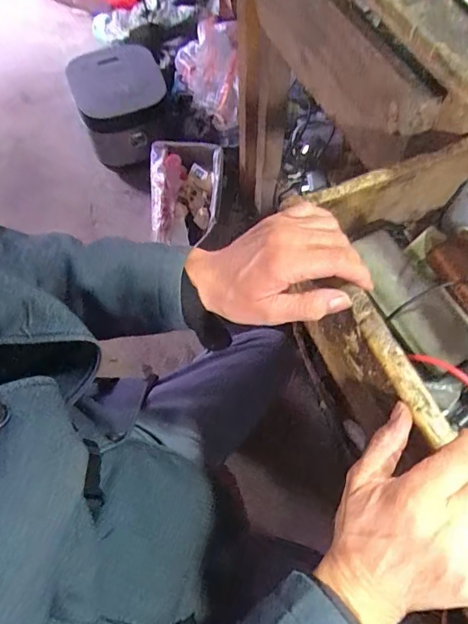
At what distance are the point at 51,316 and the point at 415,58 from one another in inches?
15.80

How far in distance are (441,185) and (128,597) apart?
488 millimetres

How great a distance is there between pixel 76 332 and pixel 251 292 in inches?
5.41

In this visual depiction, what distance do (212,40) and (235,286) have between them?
3.741 ft

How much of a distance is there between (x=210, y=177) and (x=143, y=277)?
0.81 metres

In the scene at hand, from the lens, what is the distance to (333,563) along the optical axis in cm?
31.1

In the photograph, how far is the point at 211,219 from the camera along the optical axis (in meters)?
1.11

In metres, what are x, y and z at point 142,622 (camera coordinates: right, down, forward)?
(-0.076, 0.258, 0.368)

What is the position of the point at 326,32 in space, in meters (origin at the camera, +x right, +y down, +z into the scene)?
(0.116, -0.348, 0.552)

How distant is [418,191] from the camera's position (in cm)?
46.2

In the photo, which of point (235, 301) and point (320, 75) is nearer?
point (235, 301)

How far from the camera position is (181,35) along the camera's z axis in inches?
50.34

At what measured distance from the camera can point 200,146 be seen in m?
1.18

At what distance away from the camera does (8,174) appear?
1397mm

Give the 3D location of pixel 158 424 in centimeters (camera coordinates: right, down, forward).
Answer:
(-9.0, 13.4, 52.9)

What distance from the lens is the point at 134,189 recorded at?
1296 mm

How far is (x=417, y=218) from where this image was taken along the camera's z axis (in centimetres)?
50.7

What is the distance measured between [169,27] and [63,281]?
3.995ft

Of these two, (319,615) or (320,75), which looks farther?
(320,75)

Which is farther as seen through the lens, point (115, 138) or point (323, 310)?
point (115, 138)

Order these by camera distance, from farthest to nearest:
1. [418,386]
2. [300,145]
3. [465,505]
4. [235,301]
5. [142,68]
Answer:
[142,68], [300,145], [235,301], [418,386], [465,505]

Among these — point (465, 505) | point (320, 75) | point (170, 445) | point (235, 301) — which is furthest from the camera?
point (320, 75)

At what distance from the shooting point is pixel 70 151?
1.34 meters
